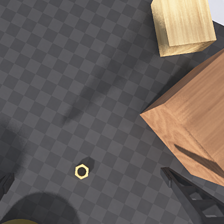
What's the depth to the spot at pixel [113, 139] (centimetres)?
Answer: 17.9 centimetres.
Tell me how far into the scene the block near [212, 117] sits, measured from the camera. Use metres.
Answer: 0.125 metres.
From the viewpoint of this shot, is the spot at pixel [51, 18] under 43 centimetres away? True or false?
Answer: True.
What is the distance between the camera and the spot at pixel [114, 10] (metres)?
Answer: 0.191 metres.
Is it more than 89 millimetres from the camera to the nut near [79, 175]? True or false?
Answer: True.
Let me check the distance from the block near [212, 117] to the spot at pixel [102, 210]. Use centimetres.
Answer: 10.5 centimetres.
